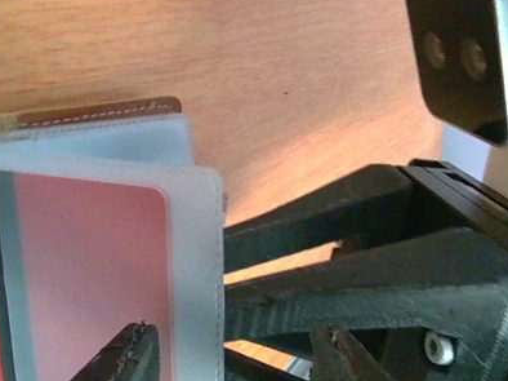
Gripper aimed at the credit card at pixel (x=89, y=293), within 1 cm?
no

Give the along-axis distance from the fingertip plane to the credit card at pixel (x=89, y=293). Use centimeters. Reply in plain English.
The credit card at pixel (x=89, y=293) lies ahead of the gripper tips, along the gripper axis, by 0.6 cm.

